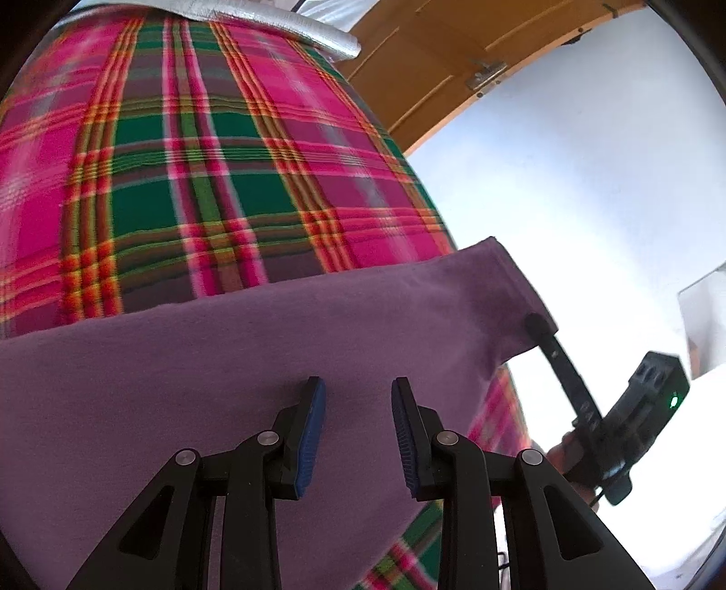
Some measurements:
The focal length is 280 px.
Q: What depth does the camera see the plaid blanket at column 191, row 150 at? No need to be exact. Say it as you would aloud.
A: thirteen centimetres
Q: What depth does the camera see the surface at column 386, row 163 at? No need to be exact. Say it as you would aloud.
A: twenty-seven centimetres
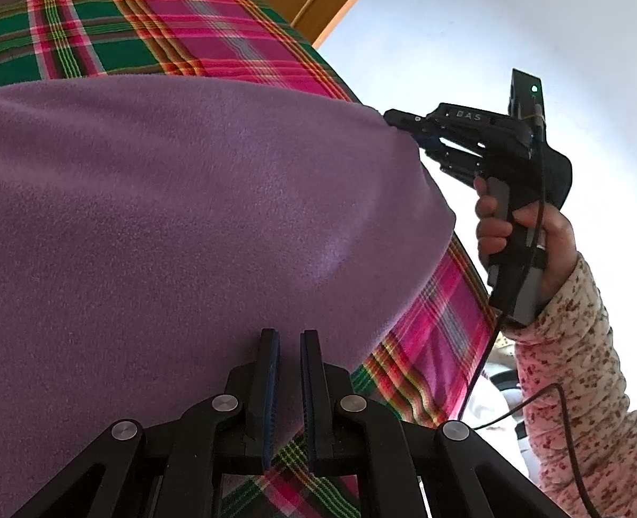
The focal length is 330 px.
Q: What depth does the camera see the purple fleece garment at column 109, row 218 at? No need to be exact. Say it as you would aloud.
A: ten centimetres
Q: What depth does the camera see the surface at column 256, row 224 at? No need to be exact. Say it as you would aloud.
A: fourteen centimetres
